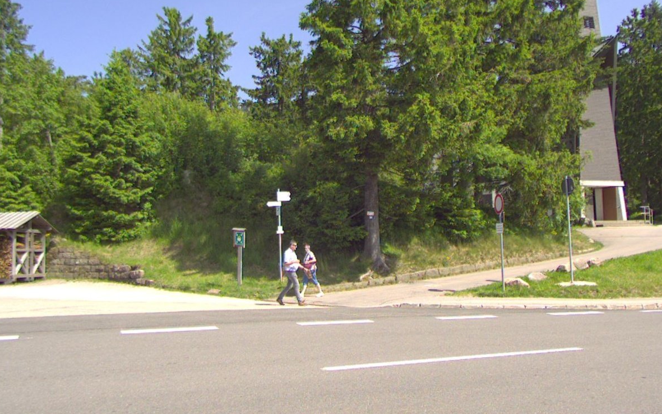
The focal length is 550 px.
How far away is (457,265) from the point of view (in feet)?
71.4

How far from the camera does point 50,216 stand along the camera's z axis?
26381 millimetres

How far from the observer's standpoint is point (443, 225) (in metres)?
23.4

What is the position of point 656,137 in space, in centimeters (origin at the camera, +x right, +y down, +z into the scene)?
(3027, -619, 5336)

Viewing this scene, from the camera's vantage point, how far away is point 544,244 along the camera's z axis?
25275mm

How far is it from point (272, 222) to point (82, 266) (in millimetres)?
8695

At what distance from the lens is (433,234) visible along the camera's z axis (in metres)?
23.0

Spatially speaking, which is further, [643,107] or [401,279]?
[643,107]

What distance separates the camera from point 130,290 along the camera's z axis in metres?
18.6

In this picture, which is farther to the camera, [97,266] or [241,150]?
[241,150]

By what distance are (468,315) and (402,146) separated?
9.74m

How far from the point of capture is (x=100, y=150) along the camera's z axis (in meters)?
26.3

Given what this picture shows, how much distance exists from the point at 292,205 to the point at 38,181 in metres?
13.3

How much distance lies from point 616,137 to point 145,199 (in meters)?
48.9

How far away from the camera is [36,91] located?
28960 mm

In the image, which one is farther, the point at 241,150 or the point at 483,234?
the point at 241,150

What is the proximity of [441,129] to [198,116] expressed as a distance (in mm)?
14217

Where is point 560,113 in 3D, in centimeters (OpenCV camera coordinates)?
(1088, -424, 2699)

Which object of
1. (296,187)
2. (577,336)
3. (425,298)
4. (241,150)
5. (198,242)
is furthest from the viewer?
(241,150)

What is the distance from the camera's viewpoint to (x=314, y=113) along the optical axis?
62.3 feet

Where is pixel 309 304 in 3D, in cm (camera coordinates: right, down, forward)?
(-56, 233, 1371)

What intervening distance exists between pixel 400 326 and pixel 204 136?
20.3 m

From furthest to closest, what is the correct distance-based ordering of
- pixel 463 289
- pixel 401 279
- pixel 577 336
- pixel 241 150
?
pixel 241 150 > pixel 401 279 > pixel 463 289 > pixel 577 336
